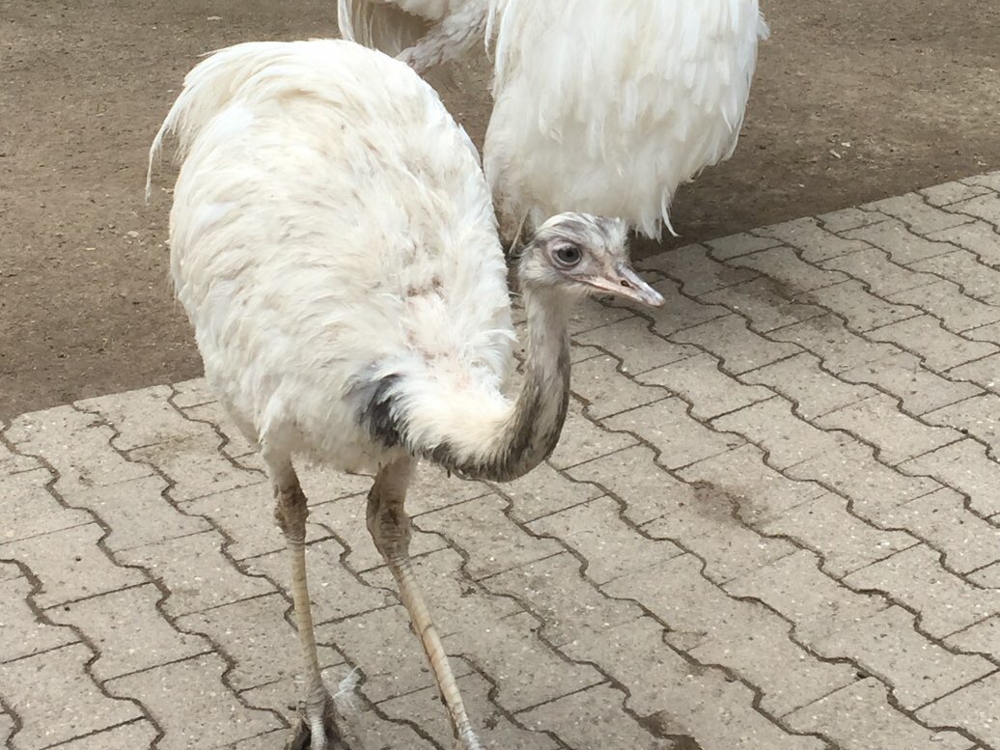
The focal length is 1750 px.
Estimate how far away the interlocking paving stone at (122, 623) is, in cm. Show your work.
Opposite edges: (57, 608), (204, 647)
Real size ≈ 31.2 cm
Size in pixels = √((204 - 57)² + (647 - 608)²) = 152 px
Distance from the camera = focal length × real size / size in pixels = 1750 × 31.2 / 152 = 359.2 cm
